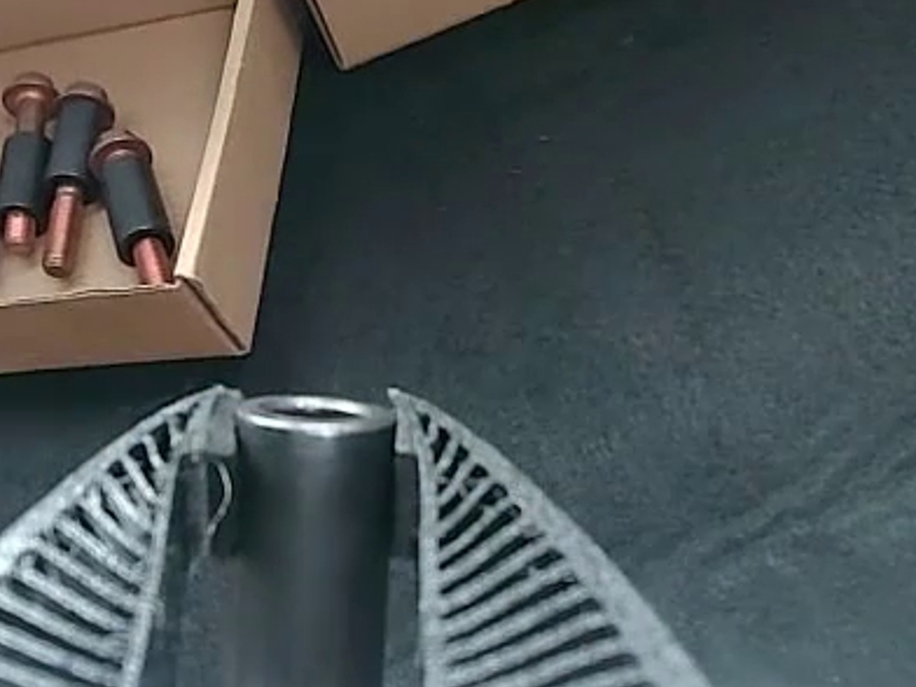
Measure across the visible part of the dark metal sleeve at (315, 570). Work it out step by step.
Physical size ≈ 1.9 cm
Edge pixels: (232, 564), (388, 576)
Size in pixels = √((388 − 232)² + (576 − 564)²) = 156 px
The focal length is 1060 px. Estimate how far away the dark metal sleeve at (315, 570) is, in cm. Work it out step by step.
Depth = focal length × physical size ÷ size in pixels = 1060 × 1.9 ÷ 156 = 12.9 cm
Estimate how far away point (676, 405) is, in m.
0.260
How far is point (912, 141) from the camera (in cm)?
27.6
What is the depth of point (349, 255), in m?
0.324
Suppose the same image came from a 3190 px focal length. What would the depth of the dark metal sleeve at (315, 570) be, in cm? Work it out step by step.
Depth = focal length × physical size ÷ size in pixels = 3190 × 1.9 ÷ 156 = 38.9 cm
